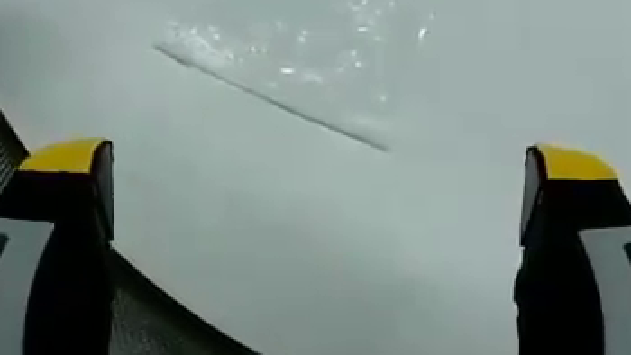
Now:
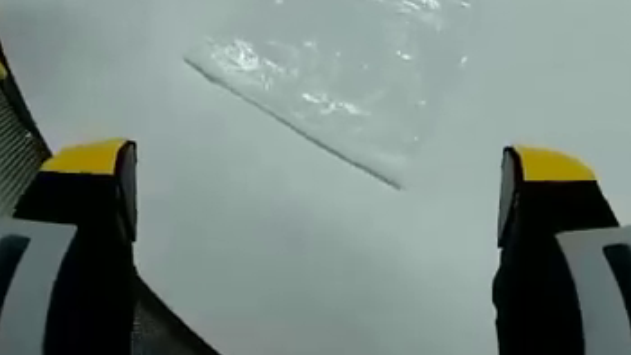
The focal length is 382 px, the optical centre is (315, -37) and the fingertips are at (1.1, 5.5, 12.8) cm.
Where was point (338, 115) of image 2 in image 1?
[310, 86]
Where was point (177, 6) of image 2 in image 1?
out of view
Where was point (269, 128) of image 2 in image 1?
[244, 102]
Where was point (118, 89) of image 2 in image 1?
[90, 81]
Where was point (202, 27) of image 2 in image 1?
[167, 16]
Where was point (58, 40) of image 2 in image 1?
[25, 42]
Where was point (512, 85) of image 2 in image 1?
[475, 50]
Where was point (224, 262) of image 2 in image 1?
[217, 239]
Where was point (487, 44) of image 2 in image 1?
[446, 14]
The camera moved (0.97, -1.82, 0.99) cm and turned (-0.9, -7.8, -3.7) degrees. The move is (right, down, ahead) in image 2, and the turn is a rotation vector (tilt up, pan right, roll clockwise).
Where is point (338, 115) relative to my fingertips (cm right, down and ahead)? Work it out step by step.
In image 1: (310, 86)
Lens distortion: too large to triangulate
Depth ≈ 21.8 cm
Right of the camera ≈ 1.4 cm
Down from the camera ≈ 9.2 cm
Offset = (right, down, depth) - fingertips = (1.4, 9.2, 21.8) - (1.1, 5.5, 12.8) = (0.3, 3.7, 9.0) cm
Between the fingers? no
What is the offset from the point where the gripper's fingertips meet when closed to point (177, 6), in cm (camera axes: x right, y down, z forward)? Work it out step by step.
In image 1: out of view, so can't triangulate
Depth ≈ 29.9 cm
Right of the camera ≈ -11.3 cm
Down from the camera ≈ 3.5 cm
Offset = (right, down, depth) - fingertips = (-11.3, 3.5, 29.9) - (1.1, 5.5, 12.8) = (-12.4, -2.0, 17.1) cm
Between the fingers? no
